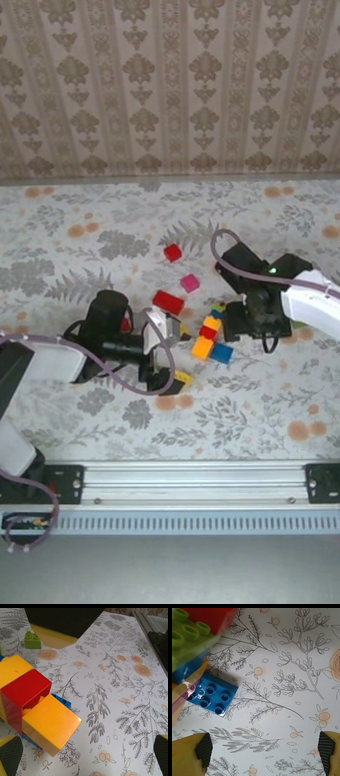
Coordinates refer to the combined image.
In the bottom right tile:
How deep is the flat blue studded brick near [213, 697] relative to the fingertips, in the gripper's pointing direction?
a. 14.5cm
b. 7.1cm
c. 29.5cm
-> b
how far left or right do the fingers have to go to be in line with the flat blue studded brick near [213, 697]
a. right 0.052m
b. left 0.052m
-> b
